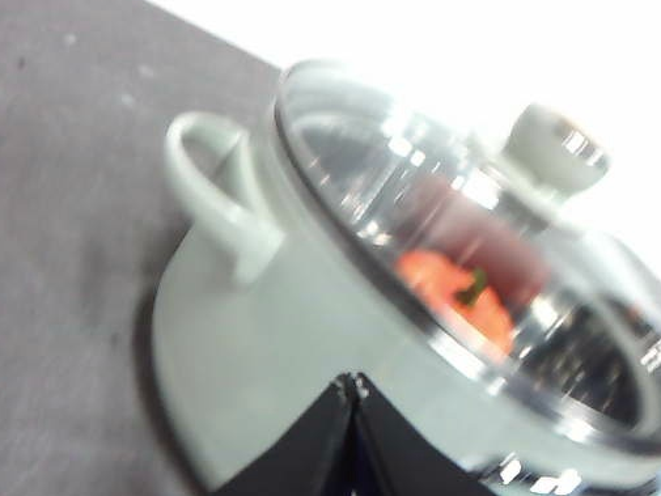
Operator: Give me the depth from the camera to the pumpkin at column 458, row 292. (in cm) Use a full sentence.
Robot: In camera coordinates, the pumpkin at column 458, row 292 has a depth of 32 centimeters.
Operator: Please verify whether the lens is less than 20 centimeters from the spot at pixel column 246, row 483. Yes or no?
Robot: Yes
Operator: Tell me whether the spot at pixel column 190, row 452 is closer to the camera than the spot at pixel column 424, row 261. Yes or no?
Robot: Yes
